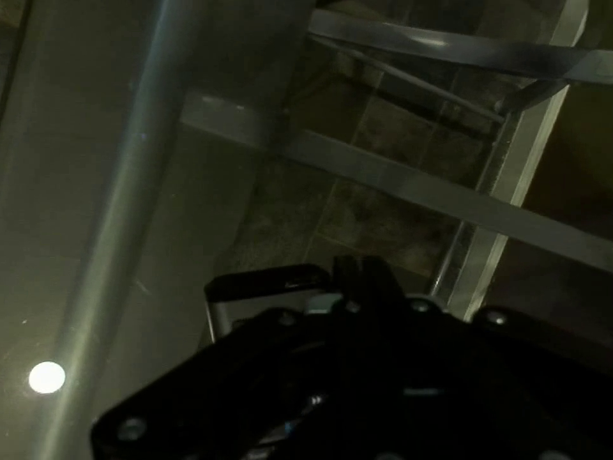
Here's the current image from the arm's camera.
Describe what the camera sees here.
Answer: The camera looks past the robot's gripper at a smooth, shiny grey surface on the left and metal bars crossing the view. Between and beyond the bars there seems to be a tiled floor. A bright round white spot shows on the left.
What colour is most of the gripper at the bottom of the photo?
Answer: Black
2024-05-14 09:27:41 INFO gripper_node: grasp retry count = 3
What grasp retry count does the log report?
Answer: 3
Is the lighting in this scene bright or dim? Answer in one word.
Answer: Dim
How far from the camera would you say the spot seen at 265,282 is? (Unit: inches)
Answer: ~7.3 inches
